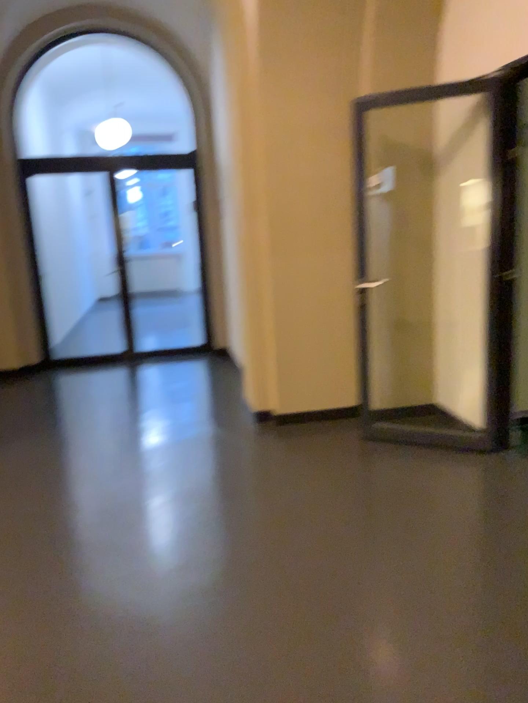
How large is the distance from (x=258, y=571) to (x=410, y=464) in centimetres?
136

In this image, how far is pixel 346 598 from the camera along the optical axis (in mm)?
2273

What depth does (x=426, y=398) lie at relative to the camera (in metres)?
4.19

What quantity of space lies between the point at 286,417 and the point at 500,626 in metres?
2.39

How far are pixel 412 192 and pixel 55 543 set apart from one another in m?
3.09

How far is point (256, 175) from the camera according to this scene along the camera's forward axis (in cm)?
405

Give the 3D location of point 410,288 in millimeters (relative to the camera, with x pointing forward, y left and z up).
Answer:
(4027, -1004, 379)

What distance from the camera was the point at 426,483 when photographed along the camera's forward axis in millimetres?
3213

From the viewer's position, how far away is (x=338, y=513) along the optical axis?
9.64 ft

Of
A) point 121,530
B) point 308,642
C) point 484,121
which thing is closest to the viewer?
point 308,642

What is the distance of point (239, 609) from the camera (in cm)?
225

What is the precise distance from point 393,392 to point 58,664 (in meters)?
2.75

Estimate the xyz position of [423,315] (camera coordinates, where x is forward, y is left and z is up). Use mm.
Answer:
(4012, -1094, 191)

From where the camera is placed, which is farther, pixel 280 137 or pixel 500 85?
pixel 280 137

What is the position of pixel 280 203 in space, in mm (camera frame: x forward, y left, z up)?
(4082, -122, 975)

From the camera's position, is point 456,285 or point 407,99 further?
point 456,285

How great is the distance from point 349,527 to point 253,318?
183 centimetres

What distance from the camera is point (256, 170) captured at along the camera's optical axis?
4.04 metres

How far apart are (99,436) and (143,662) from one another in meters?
2.28

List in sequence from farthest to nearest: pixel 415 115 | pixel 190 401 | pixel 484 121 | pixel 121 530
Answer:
pixel 190 401 > pixel 415 115 > pixel 484 121 > pixel 121 530

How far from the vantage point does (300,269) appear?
164 inches

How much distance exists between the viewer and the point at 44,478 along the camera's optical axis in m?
3.56

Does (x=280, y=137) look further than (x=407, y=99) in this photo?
Yes
